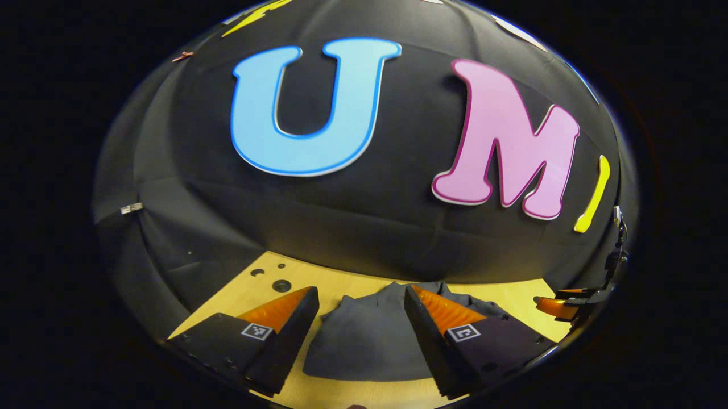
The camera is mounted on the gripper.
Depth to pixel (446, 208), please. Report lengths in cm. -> 30.8
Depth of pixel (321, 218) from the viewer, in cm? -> 37.3
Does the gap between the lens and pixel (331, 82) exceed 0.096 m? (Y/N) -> Y
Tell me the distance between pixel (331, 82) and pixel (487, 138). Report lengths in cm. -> 27.2
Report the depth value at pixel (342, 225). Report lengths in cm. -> 37.5
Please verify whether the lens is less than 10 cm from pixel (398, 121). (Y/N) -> N
